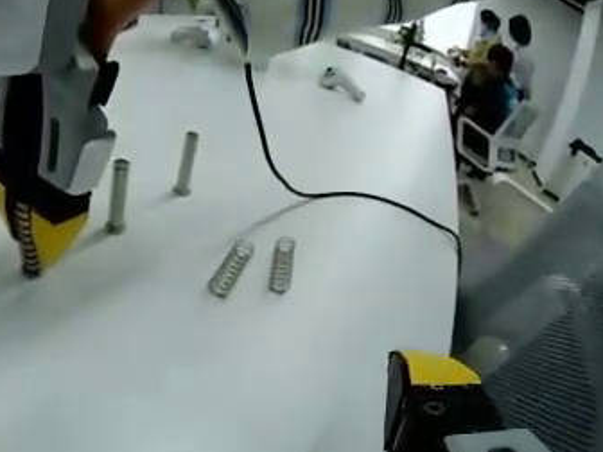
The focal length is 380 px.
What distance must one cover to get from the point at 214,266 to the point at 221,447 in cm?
13.8

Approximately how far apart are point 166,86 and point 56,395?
1.740 feet

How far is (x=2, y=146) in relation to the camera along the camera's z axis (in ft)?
0.485

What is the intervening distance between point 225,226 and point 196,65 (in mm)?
553

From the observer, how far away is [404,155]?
25.10 inches

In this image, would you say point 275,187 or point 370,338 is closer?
point 370,338

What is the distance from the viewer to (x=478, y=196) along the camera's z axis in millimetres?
2754

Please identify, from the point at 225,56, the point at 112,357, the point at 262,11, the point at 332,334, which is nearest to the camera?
the point at 262,11

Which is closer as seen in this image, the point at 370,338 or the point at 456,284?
the point at 370,338

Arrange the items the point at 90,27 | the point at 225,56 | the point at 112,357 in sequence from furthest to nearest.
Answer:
the point at 225,56
the point at 112,357
the point at 90,27

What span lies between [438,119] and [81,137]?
1077mm

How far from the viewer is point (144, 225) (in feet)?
0.914

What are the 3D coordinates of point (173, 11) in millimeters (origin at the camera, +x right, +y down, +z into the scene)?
(-508, -927, 1378)

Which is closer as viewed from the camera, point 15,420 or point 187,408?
point 15,420

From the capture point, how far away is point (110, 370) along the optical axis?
175 millimetres

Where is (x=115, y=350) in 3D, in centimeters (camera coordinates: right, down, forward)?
(-9.8, 7.3, 18.6)

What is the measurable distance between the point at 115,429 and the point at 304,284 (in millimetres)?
173

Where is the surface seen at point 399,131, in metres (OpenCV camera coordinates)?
(0.210, -0.184, 0.753)

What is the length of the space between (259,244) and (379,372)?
141 mm

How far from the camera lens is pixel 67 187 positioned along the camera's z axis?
0.147 metres

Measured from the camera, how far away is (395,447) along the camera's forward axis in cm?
8.5

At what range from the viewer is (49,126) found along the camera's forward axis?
13.4 cm

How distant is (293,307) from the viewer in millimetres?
266
